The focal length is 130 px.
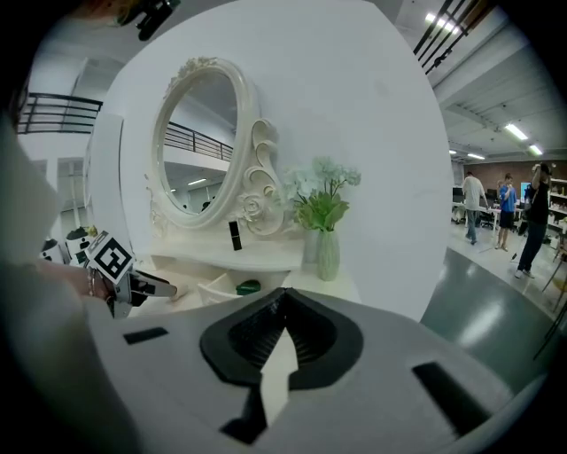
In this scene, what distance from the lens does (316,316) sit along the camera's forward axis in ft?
0.222

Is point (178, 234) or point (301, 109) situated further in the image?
point (178, 234)

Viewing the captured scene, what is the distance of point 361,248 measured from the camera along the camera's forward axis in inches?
14.71

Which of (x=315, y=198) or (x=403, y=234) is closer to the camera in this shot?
(x=315, y=198)

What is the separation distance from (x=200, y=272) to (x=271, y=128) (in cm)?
49.2

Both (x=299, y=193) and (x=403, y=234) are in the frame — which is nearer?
(x=299, y=193)

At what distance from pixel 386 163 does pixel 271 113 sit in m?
0.371

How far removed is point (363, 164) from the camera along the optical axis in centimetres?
32.4

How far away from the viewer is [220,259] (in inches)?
10.92

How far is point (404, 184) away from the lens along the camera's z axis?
30.6 centimetres

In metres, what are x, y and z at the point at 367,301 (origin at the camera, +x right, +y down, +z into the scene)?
(0.306, 0.290, 0.408)

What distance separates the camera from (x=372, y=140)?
0.988 ft

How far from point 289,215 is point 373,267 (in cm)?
32.4

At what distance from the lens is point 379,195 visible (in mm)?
331

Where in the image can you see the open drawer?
[213, 287]

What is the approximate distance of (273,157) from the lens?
35.9cm

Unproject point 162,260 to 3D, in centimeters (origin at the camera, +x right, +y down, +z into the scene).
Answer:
(-50.9, 15.5, 43.0)

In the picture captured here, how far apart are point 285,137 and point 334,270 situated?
0.380m
